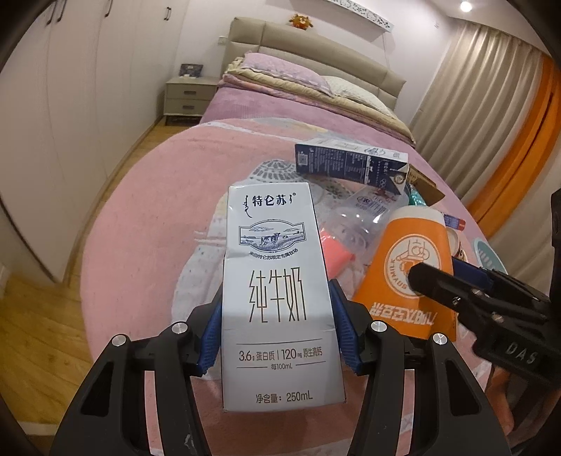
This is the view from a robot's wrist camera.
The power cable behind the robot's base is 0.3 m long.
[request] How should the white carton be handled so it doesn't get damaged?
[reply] Grip its sides gently, keep it upright.
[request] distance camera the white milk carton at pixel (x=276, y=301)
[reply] 3.7 in from the camera.
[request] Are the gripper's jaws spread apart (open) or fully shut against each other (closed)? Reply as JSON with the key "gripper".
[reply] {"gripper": "open"}
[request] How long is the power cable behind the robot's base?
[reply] The power cable is 0.3 m long.
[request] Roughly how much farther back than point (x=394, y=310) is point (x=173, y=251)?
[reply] About 1.6 in further away.
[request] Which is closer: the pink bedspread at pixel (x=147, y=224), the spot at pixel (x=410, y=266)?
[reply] That's the spot at pixel (x=410, y=266).
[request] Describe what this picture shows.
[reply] A black gripper with blue pads is around a white carton with Chinese writing, with a pink-covered bed and several other items behind it in a bedroom.
